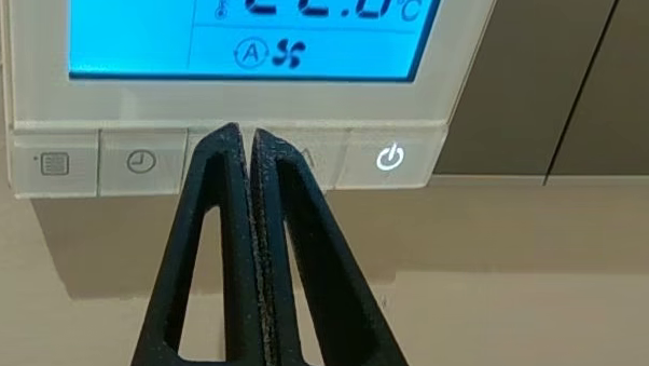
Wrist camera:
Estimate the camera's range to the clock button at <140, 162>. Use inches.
5.0in.
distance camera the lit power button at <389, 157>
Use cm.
14.5cm.
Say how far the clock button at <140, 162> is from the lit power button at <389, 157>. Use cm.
5.0cm.
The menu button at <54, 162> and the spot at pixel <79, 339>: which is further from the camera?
The spot at pixel <79, 339>.
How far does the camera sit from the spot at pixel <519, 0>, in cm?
13.7cm.
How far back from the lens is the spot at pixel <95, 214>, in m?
0.150m.
